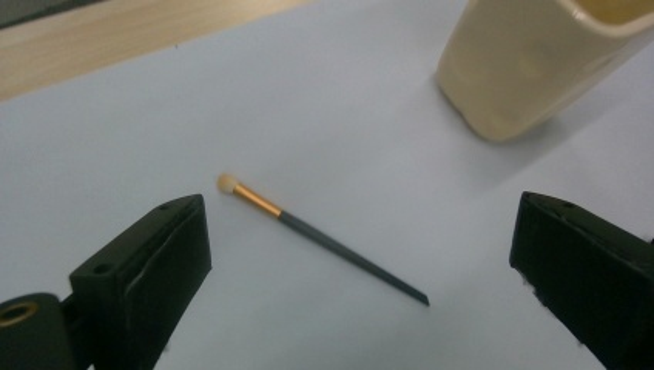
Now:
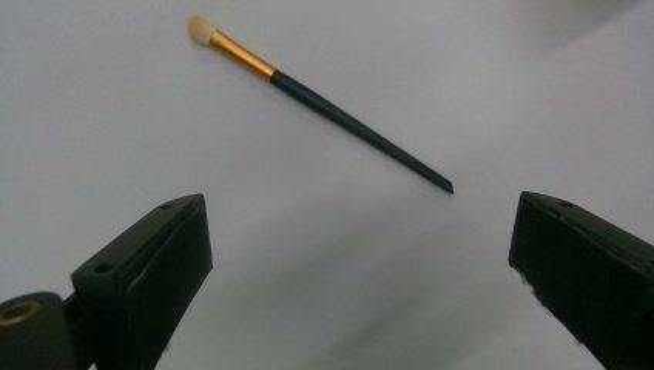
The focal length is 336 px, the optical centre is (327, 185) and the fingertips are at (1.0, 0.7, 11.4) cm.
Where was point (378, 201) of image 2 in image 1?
[367, 314]
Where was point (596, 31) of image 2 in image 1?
[524, 170]
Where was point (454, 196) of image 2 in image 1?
[430, 308]
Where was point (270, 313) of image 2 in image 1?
out of view
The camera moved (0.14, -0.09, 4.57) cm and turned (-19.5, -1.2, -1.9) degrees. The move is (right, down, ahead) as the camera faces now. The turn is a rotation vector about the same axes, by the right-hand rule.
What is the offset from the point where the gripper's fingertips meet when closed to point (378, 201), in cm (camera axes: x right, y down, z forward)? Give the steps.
In image 1: (367, 314)
Lens distortion: small
With the camera's turn undone = (367, 314) rotated by (19.5, 1.2, 1.9) degrees = (369, 195)
Parallax in x = 369 - 378 = -9 px, too small to triangulate
Depth ≈ 17.1 cm
Right of the camera = (x - centre x) * depth / focal length = (378 - 327) * 17.1 / 336 = 2.6 cm
Down from the camera = (y - centre y) * depth / focal length = (201 - 185) * 17.1 / 336 = 0.8 cm
Offset = (right, down, depth) - fingertips = (2.6, 0.8, 17.1) - (1.0, 0.7, 11.4) = (1.6, 0.1, 5.7) cm
Between the fingers? no
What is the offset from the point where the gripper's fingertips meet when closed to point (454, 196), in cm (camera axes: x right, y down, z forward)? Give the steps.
In image 1: (430, 308)
Lens distortion: small
With the camera's turn undone = (430, 308) rotated by (19.5, 1.2, 1.9) degrees = (429, 192)
Parallax in x = 429 - 454 = -25 px
Pixels from centre = 429 - 327 = 102 px
Depth = (focal length * move right - pixels from centre * move ahead) / parallax = (336 * 0.14 - 102 * 4.57) / (-25) = (47.04 - 466.14) / (-25) = -419.1 / (-25) = 16.8 cm
Right of the camera = (x - centre x) * depth / focal length = (454 - 327) * 16.8 / 336 = 6.3 cm
Down from the camera = (y - centre y) * depth / focal length = (196 - 185) * 16.8 / 336 = 0.6 cm
Offset = (right, down, depth) - fingertips = (6.3, 0.6, 16.8) - (1.0, 0.7, 11.4) = (5.3, -0.1, 5.4) cm
Between the fingers? no
